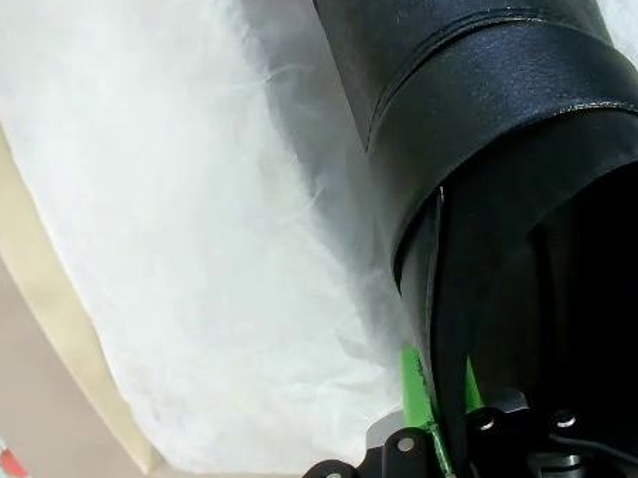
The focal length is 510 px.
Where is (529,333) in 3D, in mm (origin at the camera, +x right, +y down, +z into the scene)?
(62, 28, 142)

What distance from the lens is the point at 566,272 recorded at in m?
0.130

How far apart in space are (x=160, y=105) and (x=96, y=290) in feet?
0.490

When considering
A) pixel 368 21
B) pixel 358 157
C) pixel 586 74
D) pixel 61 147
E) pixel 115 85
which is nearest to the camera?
pixel 586 74

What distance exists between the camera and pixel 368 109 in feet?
0.381

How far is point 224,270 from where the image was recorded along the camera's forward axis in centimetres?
20.9

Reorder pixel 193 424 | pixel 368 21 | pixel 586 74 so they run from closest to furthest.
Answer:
1. pixel 586 74
2. pixel 368 21
3. pixel 193 424

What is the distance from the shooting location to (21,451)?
1.292 ft

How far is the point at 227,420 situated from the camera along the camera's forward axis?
10.35 inches

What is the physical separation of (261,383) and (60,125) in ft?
0.551

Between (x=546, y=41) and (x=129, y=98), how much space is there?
0.565ft

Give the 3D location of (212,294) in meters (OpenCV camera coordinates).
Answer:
(-0.047, 0.024, 0.222)

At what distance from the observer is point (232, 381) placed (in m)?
0.243

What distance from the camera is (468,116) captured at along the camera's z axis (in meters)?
0.088

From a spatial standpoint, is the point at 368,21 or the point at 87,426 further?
the point at 87,426

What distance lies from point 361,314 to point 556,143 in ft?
0.365

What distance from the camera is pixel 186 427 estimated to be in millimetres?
288

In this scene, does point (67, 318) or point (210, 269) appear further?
point (67, 318)

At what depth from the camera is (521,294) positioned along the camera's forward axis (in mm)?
140

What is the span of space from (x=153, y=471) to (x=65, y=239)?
20.6 cm

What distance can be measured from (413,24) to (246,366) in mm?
173

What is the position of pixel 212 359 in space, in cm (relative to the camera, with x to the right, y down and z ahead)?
(-5.3, 6.0, 24.6)

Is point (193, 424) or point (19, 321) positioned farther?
point (19, 321)
